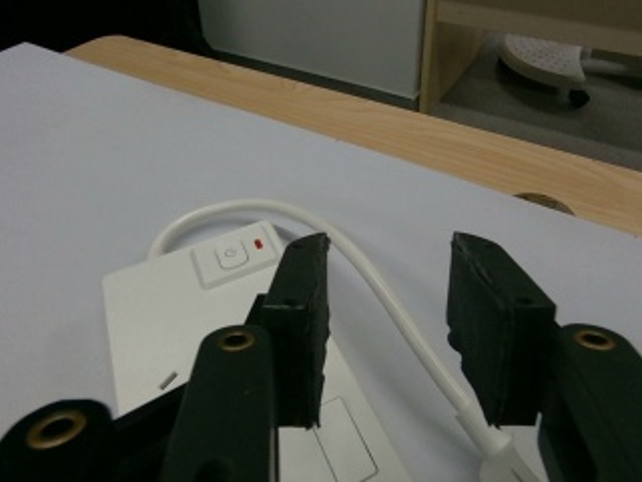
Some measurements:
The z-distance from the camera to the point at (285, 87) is 17 inches.
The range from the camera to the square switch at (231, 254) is 8 inches.
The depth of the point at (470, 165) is 13 inches.
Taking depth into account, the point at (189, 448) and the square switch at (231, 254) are 7 inches apart.
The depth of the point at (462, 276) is 4 inches.
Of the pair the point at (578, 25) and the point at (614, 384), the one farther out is the point at (578, 25).
